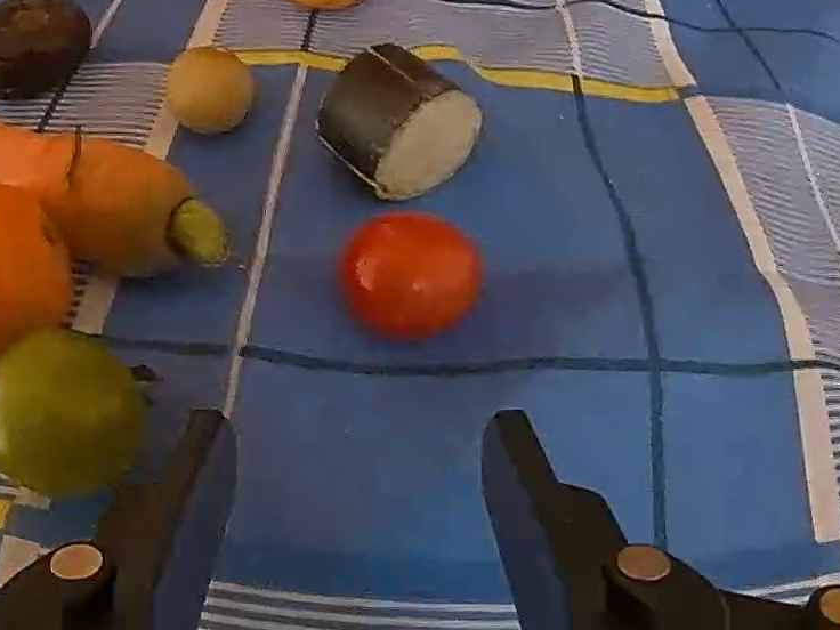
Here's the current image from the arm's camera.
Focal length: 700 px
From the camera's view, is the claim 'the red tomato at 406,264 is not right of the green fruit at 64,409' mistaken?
yes
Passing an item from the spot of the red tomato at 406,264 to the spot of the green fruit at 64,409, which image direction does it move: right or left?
left
